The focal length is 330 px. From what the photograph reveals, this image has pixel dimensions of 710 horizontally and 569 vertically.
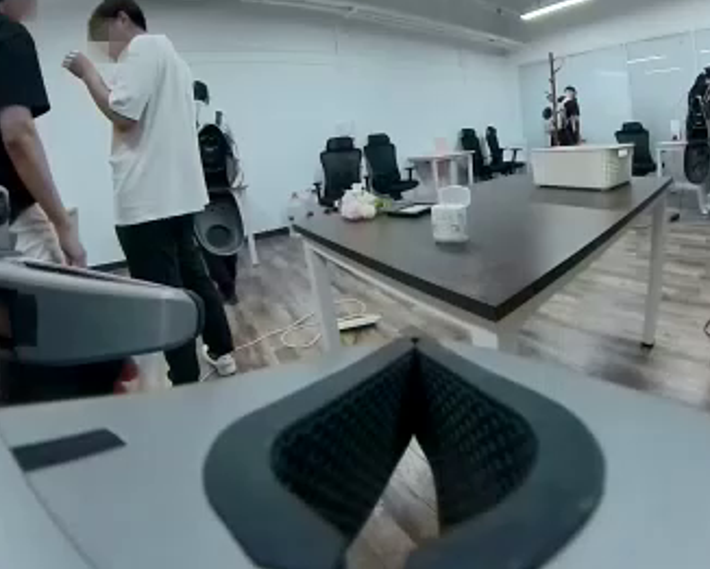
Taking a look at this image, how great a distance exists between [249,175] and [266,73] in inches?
49.55

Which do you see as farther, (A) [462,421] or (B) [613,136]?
(B) [613,136]

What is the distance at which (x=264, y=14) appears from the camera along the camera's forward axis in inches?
123.83

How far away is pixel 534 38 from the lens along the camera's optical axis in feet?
13.958

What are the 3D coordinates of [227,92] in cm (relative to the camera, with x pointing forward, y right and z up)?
(331.8, -156.0, 207.5)

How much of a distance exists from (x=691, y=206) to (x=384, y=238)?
427.4 cm

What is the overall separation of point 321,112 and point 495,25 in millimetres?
3668

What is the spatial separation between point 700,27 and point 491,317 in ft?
18.577

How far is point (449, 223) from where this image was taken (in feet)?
2.125

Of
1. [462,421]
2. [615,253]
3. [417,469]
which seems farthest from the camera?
[615,253]

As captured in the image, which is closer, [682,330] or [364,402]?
[364,402]

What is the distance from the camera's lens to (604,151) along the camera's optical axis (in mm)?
813

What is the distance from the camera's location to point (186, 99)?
1.118 metres

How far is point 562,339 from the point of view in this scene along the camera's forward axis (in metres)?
1.460

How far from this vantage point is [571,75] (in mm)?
3957

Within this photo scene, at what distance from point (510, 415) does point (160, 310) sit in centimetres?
13.4

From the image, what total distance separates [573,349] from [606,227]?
103.6 cm

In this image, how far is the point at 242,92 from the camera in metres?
3.381

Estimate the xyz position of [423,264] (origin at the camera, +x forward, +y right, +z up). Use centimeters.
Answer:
(58.3, 12.1, 3.2)

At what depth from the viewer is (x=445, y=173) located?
453.3cm

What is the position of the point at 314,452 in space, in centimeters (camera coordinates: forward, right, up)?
(8.2, -1.0, -4.1)

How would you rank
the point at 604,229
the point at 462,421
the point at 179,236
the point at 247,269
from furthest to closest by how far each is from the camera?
1. the point at 247,269
2. the point at 179,236
3. the point at 604,229
4. the point at 462,421
